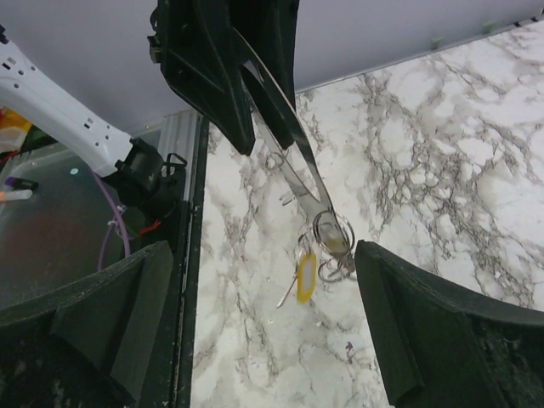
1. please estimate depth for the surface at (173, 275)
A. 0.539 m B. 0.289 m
A
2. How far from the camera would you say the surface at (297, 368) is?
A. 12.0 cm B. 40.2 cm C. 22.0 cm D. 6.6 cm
B
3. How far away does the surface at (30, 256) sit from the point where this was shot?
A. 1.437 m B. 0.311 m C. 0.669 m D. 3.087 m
C
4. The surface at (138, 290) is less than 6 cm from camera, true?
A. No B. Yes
A
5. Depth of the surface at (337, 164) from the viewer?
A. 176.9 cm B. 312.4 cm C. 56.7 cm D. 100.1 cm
C
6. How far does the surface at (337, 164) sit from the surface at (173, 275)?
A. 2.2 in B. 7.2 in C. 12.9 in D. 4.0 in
C
